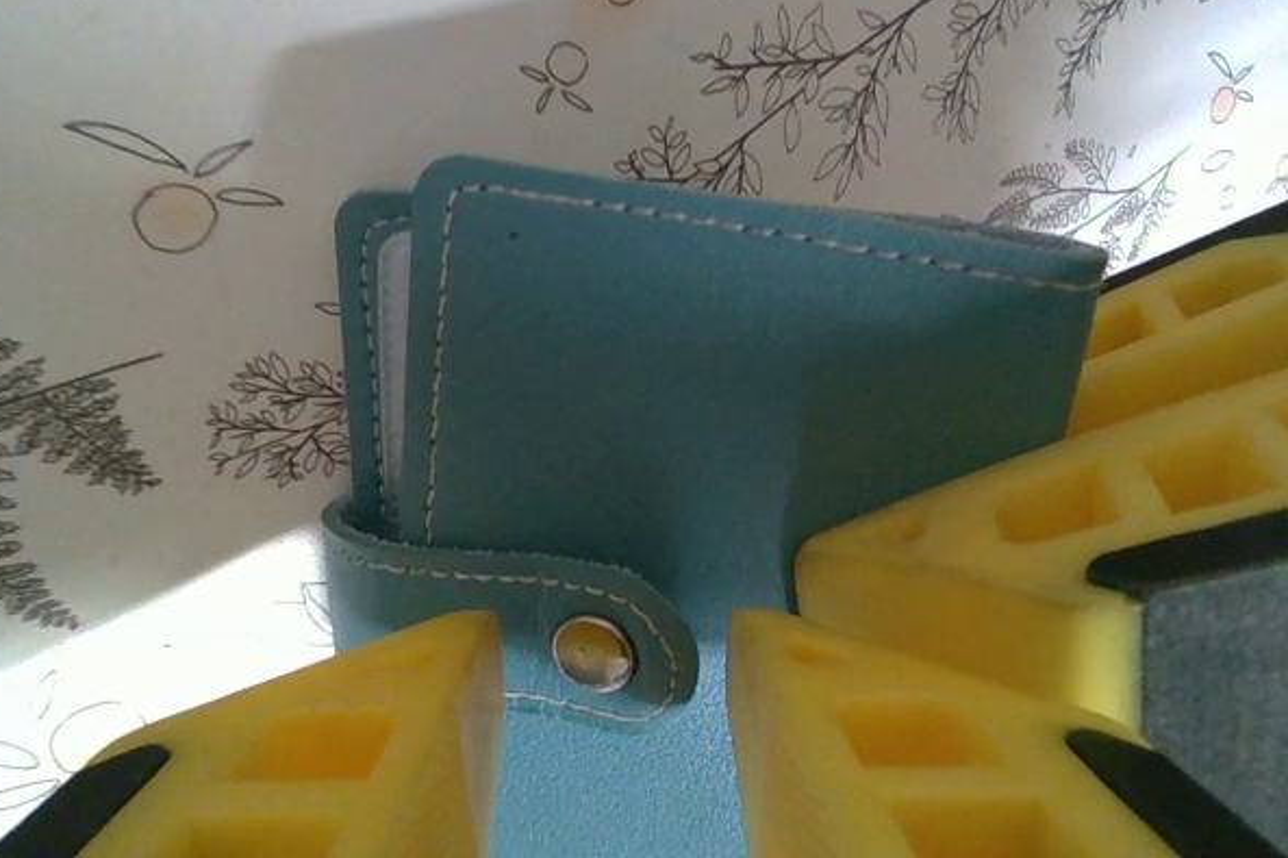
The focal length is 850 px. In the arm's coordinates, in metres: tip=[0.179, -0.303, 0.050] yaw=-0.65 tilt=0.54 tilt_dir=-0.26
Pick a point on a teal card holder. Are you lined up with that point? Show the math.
Teal card holder: pixel (746, 405)
Going straight down, the gripper lands at: (616, 647)
Error right in the image ≈ 0.012 m
Error up in the image ≈ 0.028 m
Image right, in the arm's axes = (cos(yaw), sin(yaw)) = (cos(-0.65), sin(-0.65)) = (0.796, -0.605)
Image up, in the arm's axes = (-sin(yaw), cos(yaw)) = (0.605, 0.796)
Move = error right × image right + error up × image up = 0.012 × (0.796, -0.605) + 0.028 × (0.605, 0.796) = (0.026, 0.015) m
Target = tip + move = (0.179, -0.303) + (0.026, 0.015) = (0.205, -0.288) m
Length of the move = √(0.026² + 0.015²) = 0.030 m
Lined up (within 0.02 m)? 0.030 ≥ 0.02, so no
